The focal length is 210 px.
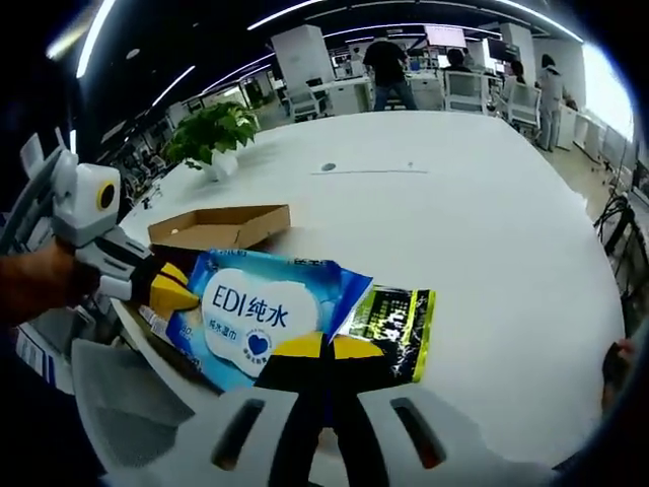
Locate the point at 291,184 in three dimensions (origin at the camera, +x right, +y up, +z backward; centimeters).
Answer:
(-8.7, 14.4, -53.4)

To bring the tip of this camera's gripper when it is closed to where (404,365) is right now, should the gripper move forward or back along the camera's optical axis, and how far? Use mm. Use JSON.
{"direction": "forward", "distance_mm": 59}

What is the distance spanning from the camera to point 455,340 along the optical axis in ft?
0.619

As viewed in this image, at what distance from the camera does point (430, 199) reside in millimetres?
359

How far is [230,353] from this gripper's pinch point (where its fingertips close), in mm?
86

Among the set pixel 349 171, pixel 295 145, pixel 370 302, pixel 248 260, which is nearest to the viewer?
pixel 248 260

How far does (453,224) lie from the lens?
0.996ft

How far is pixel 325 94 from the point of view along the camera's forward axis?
282.2 centimetres

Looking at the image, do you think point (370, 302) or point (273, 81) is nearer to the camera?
point (370, 302)

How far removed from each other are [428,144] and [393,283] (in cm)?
46.8

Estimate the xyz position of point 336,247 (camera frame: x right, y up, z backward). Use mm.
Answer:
(17, -11, -339)

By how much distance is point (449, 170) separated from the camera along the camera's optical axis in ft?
1.341

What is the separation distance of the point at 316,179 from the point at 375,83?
2540mm

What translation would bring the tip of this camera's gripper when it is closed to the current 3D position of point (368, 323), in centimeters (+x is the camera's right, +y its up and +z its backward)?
(4.0, -4.3, -10.9)

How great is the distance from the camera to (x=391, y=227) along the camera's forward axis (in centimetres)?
33.6

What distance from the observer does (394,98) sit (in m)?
2.238

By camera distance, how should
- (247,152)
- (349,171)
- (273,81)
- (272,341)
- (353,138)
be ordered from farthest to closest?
(273,81) > (247,152) > (353,138) > (349,171) > (272,341)

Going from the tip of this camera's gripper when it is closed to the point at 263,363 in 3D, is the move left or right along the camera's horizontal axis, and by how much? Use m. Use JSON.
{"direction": "left", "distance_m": 0.052}

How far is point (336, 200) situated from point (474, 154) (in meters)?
0.402

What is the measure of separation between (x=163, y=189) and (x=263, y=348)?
1.444 meters

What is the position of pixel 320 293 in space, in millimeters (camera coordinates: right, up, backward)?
(-3, -33, -129)

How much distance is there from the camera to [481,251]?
25.4cm

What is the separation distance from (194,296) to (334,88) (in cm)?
328.6

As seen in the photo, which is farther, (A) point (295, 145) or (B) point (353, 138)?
(A) point (295, 145)

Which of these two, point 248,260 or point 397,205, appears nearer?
point 248,260

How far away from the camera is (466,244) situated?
27.1cm

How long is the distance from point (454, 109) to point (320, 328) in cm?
257.6
